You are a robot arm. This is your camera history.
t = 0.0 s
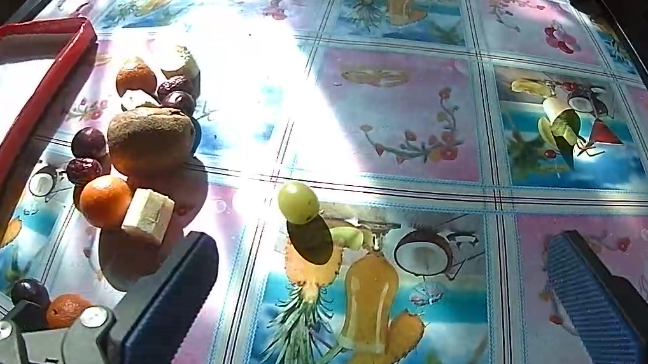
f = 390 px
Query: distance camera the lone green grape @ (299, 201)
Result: 21.6 centimeters.
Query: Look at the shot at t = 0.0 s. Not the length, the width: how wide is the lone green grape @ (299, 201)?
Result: About 2.3 centimeters.
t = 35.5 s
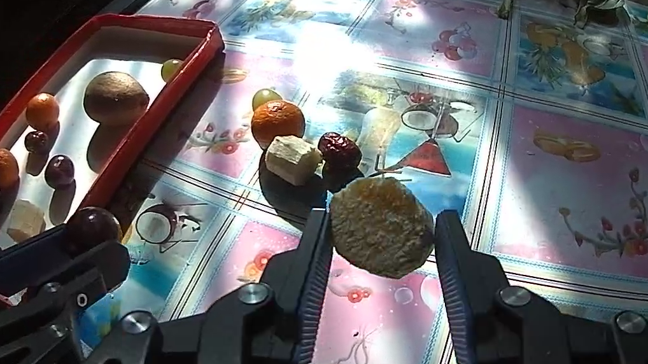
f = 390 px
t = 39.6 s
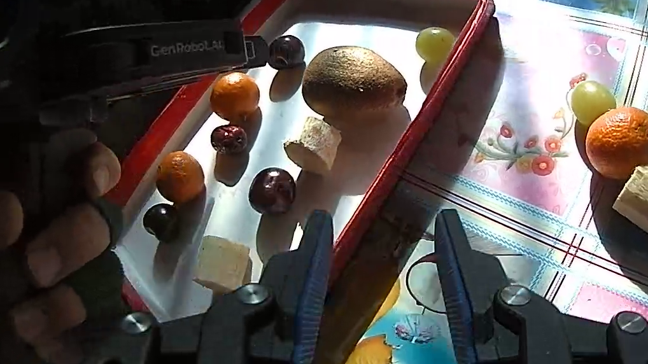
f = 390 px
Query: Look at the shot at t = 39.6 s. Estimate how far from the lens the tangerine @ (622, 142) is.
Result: 14.5 centimeters from the camera.
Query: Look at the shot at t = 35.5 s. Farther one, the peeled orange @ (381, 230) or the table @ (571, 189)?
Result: The table is farther.
